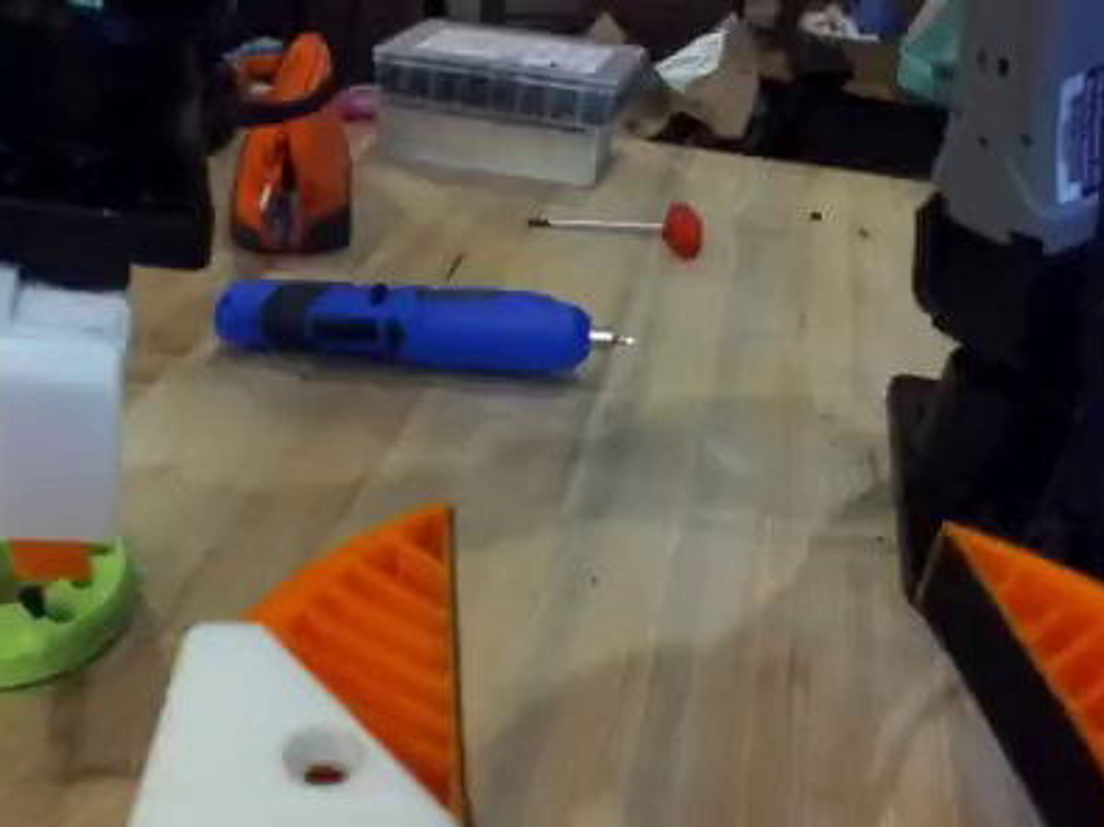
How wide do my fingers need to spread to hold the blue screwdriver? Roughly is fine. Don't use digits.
Forty-two millimetres
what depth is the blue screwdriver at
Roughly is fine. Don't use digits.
Five hundred forty millimetres
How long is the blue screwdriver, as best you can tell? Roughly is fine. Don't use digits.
Two hundred twenty-nine millimetres
